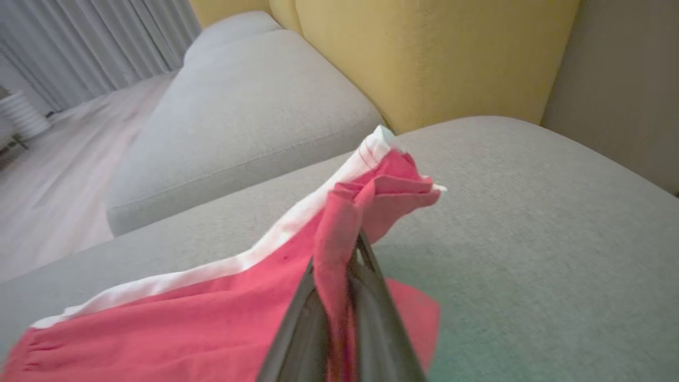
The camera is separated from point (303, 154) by 46 cm.
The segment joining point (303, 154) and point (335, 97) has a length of 15 cm.
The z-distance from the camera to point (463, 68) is 40 cm.
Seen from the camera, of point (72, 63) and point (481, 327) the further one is point (72, 63).
